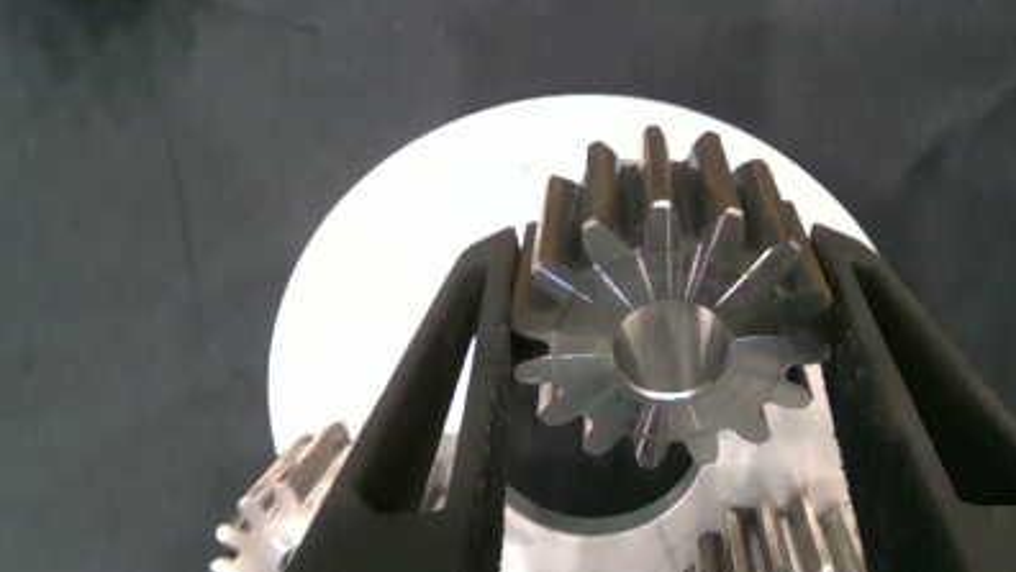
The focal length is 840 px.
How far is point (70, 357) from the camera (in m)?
0.189
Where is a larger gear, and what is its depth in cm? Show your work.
Position in the image: (670, 296)
Opposite edges: (517, 290), (827, 306)
Apparent size = √((827 - 517)² + (306 - 290)²) = 310 px
Real size ≈ 3.9 cm
Depth = focal length · real size / apparent size = 840 · 3.9 / 310 = 10.6 cm
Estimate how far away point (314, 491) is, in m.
0.159
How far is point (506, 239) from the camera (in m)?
0.117
